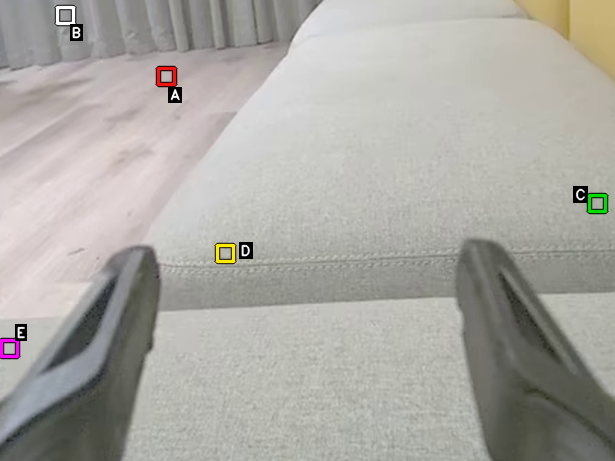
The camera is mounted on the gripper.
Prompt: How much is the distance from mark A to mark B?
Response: 3.2 ft

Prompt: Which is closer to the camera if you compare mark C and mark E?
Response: mark E

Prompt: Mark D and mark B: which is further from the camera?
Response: mark B

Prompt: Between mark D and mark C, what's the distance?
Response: 1.0 ft

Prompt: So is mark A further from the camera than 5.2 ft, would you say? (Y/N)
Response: Y

